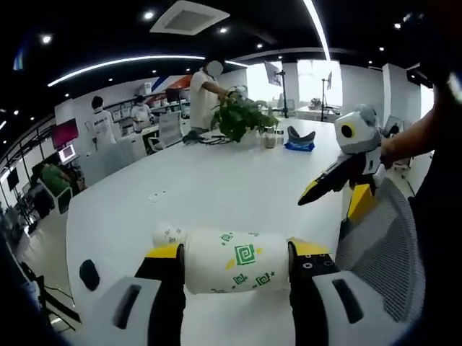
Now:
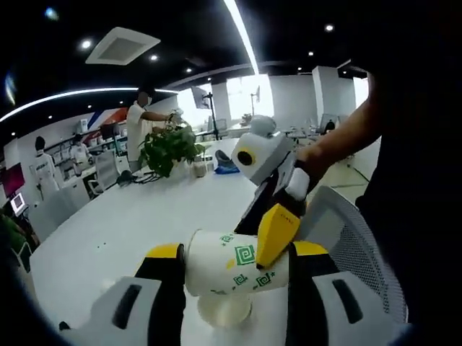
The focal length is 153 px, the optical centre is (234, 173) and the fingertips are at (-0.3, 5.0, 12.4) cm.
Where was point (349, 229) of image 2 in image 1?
[398, 221]
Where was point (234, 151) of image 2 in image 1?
[339, 123]
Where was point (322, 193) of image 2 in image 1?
[385, 185]
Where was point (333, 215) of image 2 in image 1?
[388, 206]
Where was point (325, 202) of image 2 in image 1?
[385, 193]
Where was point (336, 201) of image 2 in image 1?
[394, 193]
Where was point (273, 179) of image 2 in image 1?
[358, 158]
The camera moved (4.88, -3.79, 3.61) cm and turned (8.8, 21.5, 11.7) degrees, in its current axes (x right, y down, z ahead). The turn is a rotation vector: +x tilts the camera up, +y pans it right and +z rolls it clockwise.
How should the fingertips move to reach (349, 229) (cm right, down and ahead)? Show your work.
In image 1: (398, 221)
Lens distortion: too large to triangulate
Estimated depth ≈ 20.1 cm
Right of the camera ≈ 20.4 cm
Down from the camera ≈ 10.0 cm
From the fingertips = (right, down, depth) - fingertips = (20.4, 10.0, 20.1) - (-0.3, 5.0, 12.4) = (20.7, 5.0, 7.7) cm
Between the fingers? no
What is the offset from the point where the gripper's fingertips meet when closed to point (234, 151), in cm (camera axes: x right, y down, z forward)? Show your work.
In image 1: (339, 123)
Lens distortion: too large to triangulate
Estimated depth ≈ 21.7 cm
Right of the camera = (x - centre x) · depth / focal length = (234 - 234) · 21.7 / 153 = 0.0 cm
Down from the camera = (y - centre y) · depth / focal length = (151 - 173) · 21.7 / 153 = -3.1 cm
From the fingertips = (right, down, depth) - fingertips = (0.0, -3.1, 21.7) - (-0.3, 5.0, 12.4) = (0.3, -8.1, 9.3) cm
Between the fingers? no
